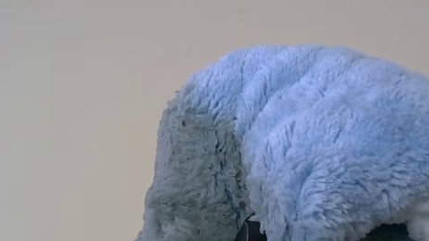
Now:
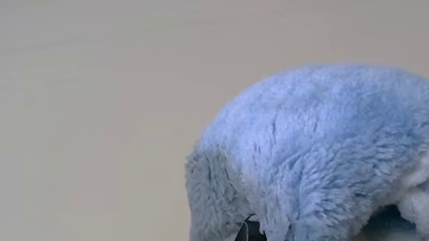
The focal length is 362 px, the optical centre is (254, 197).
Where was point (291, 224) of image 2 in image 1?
moved
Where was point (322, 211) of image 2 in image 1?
moved
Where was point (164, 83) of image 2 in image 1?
out of view
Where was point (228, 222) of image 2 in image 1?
moved
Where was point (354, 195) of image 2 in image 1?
moved
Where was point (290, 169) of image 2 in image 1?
moved
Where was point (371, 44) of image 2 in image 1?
out of view
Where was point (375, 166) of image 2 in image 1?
moved
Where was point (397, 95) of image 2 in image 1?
moved
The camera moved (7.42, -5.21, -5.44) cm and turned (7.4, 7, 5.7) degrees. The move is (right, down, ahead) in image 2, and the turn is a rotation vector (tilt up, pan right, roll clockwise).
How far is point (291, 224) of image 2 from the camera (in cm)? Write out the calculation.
In image 1: it moved, so can't triangulate
Depth by eye: about 8.9 cm
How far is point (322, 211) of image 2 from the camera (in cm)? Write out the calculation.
In image 1: it moved, so can't triangulate
Depth by eye: about 8.9 cm
